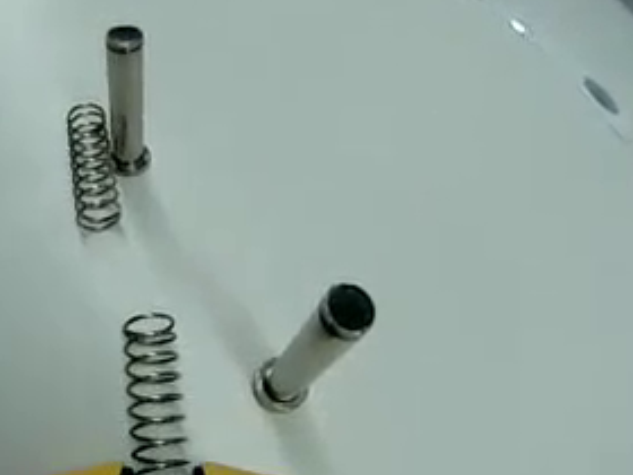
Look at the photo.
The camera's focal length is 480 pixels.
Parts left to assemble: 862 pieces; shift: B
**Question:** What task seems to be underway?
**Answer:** Handling small springs and pins

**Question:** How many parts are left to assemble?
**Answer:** 862 pieces

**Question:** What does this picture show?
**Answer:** Two metal pins stand on a pale surface beside two coil springs, with a bit of yellow at the bottom edge.

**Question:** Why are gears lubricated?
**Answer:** Lubrication reduces friction and wear between the gear teeth.

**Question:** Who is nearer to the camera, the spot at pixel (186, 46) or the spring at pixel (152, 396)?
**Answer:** The spring at pixel (152, 396).

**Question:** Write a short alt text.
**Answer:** Shiny cylindrical parts and metal coils on a plain white surface.

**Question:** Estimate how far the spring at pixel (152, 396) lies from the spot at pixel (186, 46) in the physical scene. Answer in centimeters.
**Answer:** About 17.2cm.

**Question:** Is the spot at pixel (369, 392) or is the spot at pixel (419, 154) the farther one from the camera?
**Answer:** The spot at pixel (419, 154).

